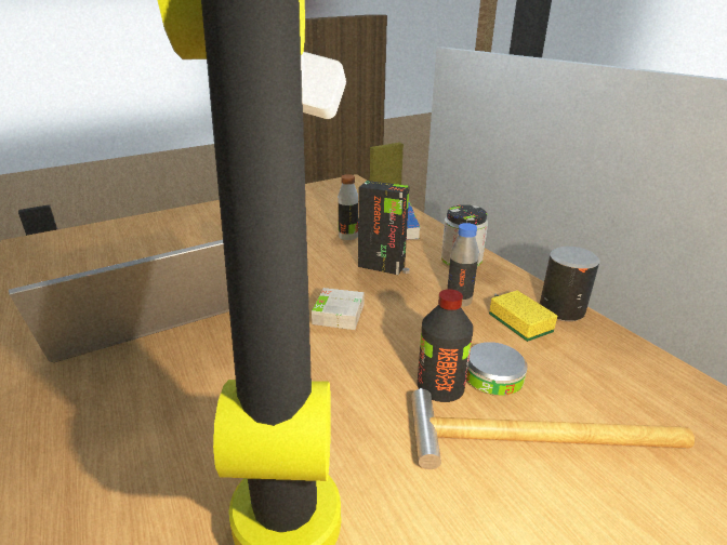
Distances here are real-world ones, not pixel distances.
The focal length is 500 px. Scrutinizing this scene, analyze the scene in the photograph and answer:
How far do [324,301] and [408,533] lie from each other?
42.3cm

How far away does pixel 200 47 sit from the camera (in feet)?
1.219

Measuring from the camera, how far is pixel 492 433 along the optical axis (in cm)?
63.3

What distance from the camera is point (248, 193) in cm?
35.6

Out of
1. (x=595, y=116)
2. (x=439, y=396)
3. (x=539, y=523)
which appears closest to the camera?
(x=539, y=523)

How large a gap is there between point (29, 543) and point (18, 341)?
1.368ft

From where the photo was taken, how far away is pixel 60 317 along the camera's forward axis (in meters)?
0.671

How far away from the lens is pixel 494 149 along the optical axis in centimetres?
142.0

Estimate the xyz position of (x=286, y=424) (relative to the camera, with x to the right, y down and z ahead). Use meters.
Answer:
(-0.068, 0.131, 0.424)

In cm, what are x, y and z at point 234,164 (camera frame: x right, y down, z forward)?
(-9.4, -7.8, 35.2)

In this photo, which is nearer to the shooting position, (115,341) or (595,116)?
(115,341)

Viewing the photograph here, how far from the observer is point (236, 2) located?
31.5 centimetres

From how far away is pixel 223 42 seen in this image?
32.5 cm

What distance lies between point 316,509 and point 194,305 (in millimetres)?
430

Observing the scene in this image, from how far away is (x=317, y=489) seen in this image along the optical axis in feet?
1.748

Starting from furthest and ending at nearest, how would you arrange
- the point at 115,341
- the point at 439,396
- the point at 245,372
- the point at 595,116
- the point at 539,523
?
1. the point at 595,116
2. the point at 115,341
3. the point at 439,396
4. the point at 539,523
5. the point at 245,372

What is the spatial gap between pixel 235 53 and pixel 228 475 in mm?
348

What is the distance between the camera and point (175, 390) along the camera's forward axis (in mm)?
706

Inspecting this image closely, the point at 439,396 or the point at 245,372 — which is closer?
the point at 245,372

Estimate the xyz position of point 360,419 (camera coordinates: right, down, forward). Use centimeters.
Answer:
(-0.5, 19.7, 67.0)

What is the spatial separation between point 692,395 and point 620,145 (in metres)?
0.580

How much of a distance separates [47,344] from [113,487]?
0.273 m
